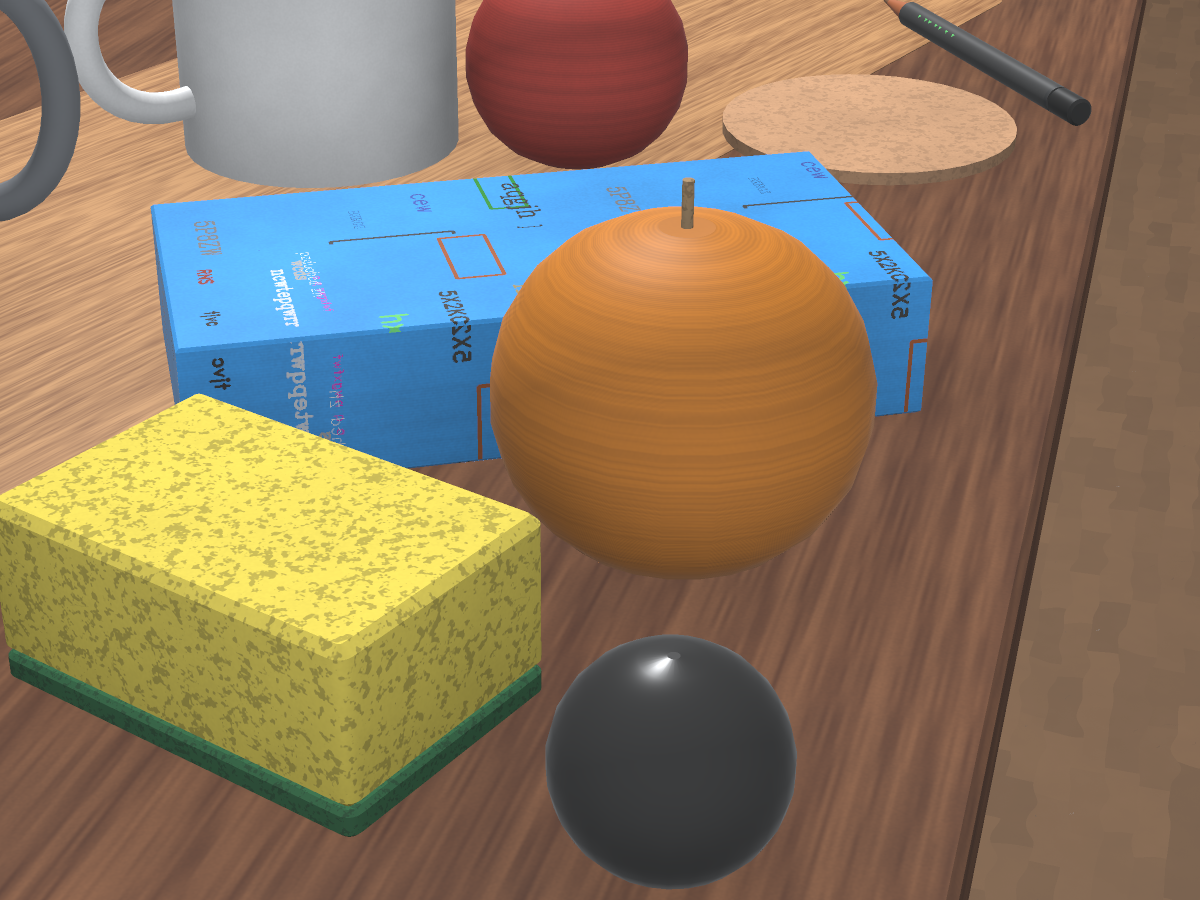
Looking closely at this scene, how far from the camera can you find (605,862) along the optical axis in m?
0.351

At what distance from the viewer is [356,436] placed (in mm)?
486

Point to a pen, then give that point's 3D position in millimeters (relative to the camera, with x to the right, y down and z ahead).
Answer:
(993, 62), at (138, -136, 743)

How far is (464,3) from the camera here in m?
0.826

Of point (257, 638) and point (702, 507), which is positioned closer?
point (257, 638)

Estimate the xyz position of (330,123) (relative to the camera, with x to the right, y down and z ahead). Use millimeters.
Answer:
(-82, -99, 642)

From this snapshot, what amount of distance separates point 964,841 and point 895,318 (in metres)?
0.165

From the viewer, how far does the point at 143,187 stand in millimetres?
651

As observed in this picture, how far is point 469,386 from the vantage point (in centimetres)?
48.7

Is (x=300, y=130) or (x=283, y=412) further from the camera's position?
(x=300, y=130)

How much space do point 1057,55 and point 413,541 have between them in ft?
1.530

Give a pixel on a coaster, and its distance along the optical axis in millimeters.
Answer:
[873, 127], 692 millimeters

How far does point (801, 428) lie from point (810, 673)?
0.049 metres

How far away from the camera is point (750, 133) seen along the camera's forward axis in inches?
27.02

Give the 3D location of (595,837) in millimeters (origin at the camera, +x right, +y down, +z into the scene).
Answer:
(-1, 64, 347)

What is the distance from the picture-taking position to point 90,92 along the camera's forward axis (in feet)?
2.101

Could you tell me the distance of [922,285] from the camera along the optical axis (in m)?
0.504

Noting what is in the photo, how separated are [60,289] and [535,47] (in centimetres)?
15.6

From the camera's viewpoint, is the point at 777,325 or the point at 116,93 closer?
the point at 777,325
